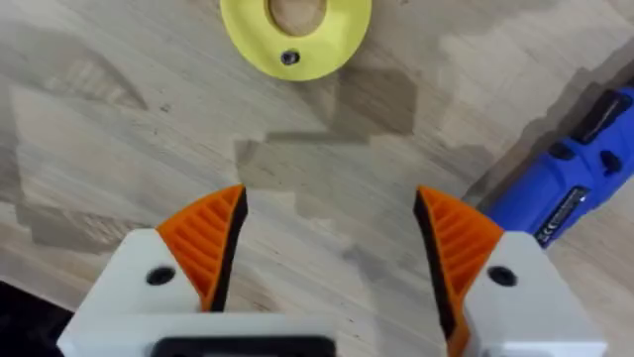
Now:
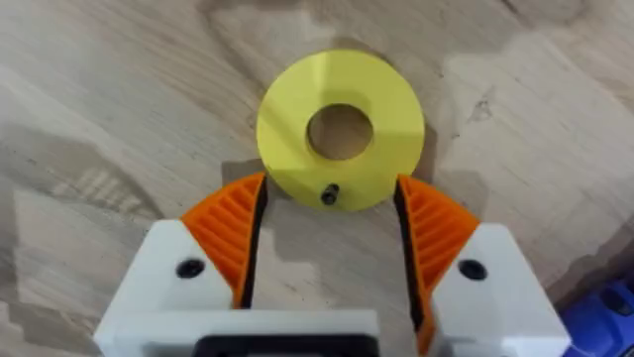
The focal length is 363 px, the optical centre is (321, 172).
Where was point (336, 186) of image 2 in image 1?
[296, 52]
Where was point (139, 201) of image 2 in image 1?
[123, 91]
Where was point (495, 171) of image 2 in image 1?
[444, 36]
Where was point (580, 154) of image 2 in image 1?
[521, 12]
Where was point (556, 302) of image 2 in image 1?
[513, 170]
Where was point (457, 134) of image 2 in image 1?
[405, 1]
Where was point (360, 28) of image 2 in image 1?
out of view
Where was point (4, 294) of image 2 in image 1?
[11, 194]
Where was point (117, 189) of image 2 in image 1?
[102, 80]
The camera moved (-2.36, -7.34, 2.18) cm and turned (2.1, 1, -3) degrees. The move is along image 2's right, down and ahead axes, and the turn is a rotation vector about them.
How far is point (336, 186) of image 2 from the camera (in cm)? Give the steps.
Match in image 1: (296, 52)
Lens distortion: small
Without the rotation = (296, 52) rotated by (-2.1, -1, 3) degrees = (296, 65)
Parallax in y = 65 - 186 = -121 px
Pixels from centre = 65 - 172 = -107 px
Depth = (focal length × move down - pixels from centre × move ahead) / parallax = (363 × (-7.34) - (-107) × 2.18) / (-121) = (-2664.42 - (-233.26)) / (-121) = -2431.16 / (-121) = 20.1 cm
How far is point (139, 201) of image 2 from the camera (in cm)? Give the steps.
Match in image 1: (123, 91)
Lens distortion: small
Without the rotation = (123, 91) rotated by (-2.1, -1, 3) degrees = (121, 94)
Parallax in y = 94 - 201 = -107 px
Pixels from centre = 94 - 172 = -78 px
Depth = (focal length × move down - pixels from centre × move ahead) / parallax = (363 × (-7.34) - (-78) × 2.18) / (-107) = (-2664.42 - (-170.04)) / (-107) = -2494.38 / (-107) = 23.3 cm
